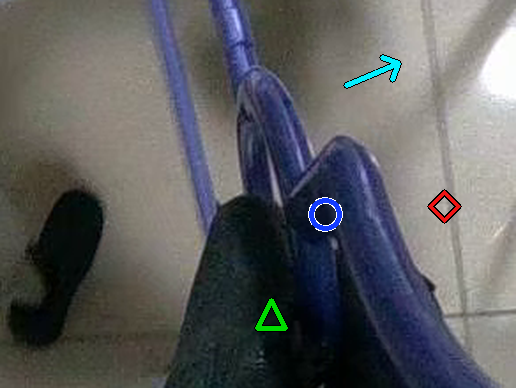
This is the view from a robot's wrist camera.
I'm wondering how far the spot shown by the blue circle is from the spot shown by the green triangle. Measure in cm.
~1.3 centimetres.

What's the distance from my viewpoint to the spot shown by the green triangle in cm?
~6.8 centimetres.

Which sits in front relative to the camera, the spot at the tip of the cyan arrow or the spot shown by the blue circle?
The spot shown by the blue circle.

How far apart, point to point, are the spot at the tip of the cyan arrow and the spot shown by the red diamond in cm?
~16.5 centimetres.

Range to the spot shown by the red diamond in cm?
~74.1 centimetres.

